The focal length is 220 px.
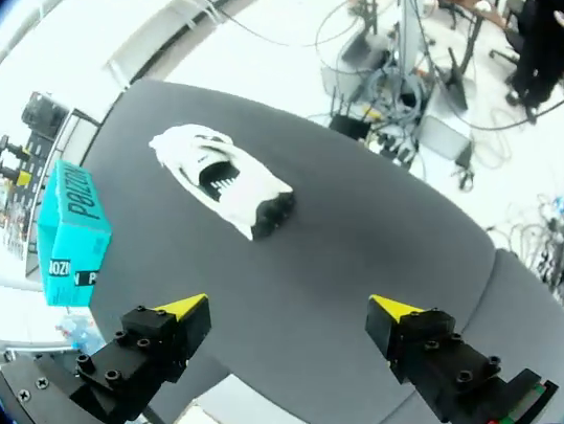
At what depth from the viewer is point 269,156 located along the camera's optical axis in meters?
0.347

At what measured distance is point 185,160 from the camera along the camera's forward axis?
0.286 meters

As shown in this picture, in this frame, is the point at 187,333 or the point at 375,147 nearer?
the point at 187,333

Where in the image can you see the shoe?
[221,179]

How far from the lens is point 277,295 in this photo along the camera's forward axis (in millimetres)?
290

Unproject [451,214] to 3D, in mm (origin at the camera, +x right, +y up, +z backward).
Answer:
(238, -2, -245)

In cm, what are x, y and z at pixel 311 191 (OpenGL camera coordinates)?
(4.2, 3.0, -31.3)

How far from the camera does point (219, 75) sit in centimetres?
162.7

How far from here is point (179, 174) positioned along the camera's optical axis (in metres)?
0.298

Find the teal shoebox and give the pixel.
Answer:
(70, 226)

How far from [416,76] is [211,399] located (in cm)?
130.8

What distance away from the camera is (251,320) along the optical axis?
11.45 inches

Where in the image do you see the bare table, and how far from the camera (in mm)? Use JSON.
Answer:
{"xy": [393, 243], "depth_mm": 263}

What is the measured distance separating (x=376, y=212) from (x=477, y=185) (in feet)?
3.652

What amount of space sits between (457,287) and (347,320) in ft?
0.535

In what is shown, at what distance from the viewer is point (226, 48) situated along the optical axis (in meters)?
1.751

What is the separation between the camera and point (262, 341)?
0.278 m

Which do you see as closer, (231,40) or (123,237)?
(123,237)

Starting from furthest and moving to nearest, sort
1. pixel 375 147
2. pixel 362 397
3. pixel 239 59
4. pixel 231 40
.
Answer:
pixel 231 40, pixel 239 59, pixel 375 147, pixel 362 397

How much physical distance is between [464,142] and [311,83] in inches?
40.58
